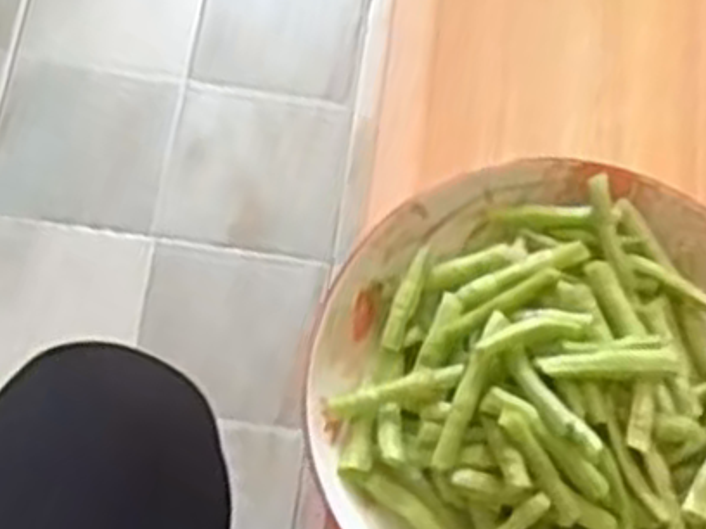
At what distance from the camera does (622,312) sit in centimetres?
43.2

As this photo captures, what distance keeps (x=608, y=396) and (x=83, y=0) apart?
88.7 centimetres

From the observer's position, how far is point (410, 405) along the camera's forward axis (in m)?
0.420

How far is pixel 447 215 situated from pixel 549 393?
8.3 centimetres

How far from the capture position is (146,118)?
110.4 cm

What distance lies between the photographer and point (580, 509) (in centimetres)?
40.1

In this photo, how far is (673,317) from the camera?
0.443 metres

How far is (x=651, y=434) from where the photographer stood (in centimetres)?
41.2

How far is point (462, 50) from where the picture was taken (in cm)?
50.8

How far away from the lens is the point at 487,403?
0.399 metres

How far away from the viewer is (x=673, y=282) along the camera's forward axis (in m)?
0.443

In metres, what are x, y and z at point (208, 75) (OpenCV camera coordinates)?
(-0.129, -0.168, 1.116)

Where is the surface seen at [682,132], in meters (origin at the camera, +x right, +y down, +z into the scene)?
(0.133, -0.053, 0.503)

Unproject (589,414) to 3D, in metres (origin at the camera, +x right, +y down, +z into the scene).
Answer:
(0.079, 0.050, 0.410)
